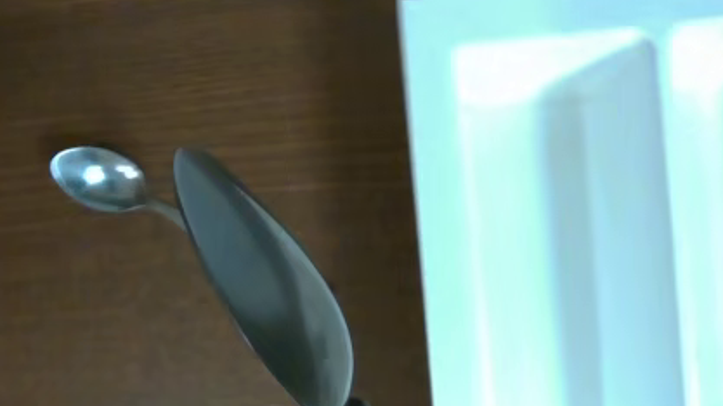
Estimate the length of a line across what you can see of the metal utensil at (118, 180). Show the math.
Physical size: about 2.6 cm
Edges: (113, 211), (123, 157)
Size in the image = sqrt((123 - 113)^2 + (211 - 157)^2) = 55 px
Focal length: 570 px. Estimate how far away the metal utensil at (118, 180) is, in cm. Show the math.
Distance = focal length * physical size / size in the image = 570 * 2.6 / 55 = 26.9 cm
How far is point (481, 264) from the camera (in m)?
0.255
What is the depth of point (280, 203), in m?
0.265
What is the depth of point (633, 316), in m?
0.236
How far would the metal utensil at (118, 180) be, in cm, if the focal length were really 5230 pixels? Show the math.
Distance = focal length * physical size / size in the image = 5230 * 2.6 / 55 = 247.2 cm
